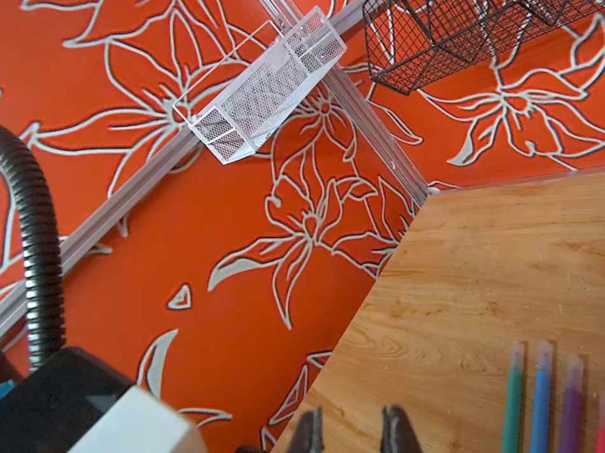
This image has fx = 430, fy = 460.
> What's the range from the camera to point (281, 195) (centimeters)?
Approx. 81.3 cm.
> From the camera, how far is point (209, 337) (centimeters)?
Approx. 74.6 cm.
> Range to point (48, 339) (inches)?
Approx. 5.7 in.
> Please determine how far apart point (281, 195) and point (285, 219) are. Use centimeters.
Approx. 4.2 cm.
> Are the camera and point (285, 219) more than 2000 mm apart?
Nope.
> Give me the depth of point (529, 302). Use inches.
Approx. 21.1 in.
